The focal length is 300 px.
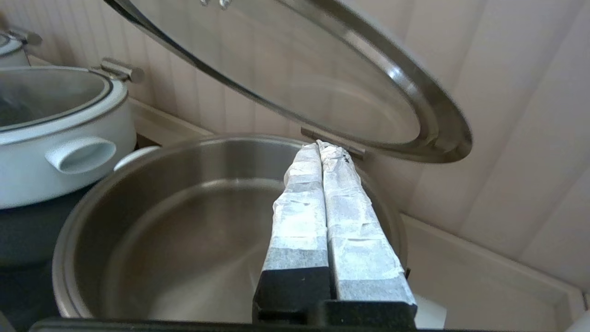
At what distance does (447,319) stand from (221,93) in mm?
499

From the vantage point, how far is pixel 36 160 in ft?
1.306

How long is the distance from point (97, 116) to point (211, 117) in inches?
8.16

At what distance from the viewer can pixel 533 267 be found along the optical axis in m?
0.375

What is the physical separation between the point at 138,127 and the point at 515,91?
676mm

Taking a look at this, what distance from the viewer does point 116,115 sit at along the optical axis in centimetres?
48.7

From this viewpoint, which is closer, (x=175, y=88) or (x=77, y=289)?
(x=77, y=289)

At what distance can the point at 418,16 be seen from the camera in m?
0.336

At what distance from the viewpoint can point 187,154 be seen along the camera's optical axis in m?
0.401

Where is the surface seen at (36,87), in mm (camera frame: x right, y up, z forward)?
(-503, 153, 566)

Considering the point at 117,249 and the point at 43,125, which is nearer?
the point at 117,249

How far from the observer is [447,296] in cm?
35.1

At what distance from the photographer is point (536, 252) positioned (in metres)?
0.366

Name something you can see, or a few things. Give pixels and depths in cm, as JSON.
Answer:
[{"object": "pot", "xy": [151, 216], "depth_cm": 37.9}]

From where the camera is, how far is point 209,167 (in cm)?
42.5

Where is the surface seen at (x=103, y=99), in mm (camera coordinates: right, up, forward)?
(-320, 111, 487)

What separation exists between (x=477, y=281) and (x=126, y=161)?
0.462m

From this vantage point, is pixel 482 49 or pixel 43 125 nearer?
pixel 482 49
